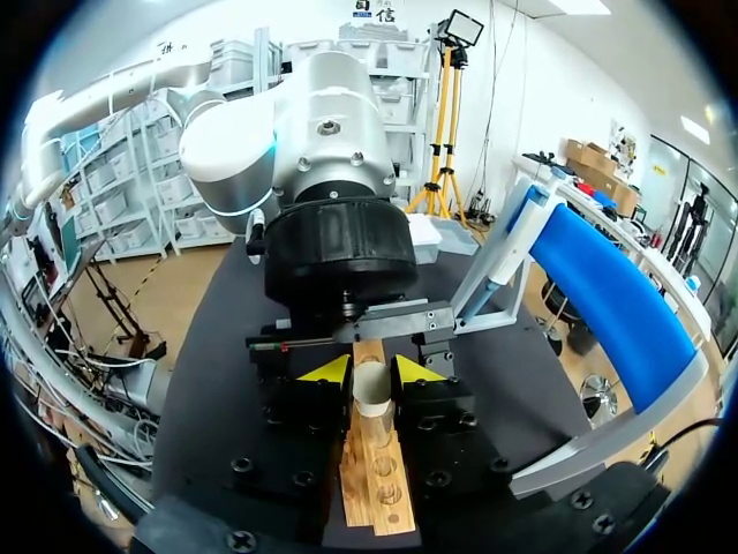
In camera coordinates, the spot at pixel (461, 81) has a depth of 65.8 in.
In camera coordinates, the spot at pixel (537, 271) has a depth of 69.5 in.
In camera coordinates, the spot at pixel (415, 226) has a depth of 21.8 in.
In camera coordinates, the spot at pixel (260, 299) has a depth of 17.7 in.
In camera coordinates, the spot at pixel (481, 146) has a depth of 83.0 in.
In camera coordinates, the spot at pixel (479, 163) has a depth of 87.6 in.
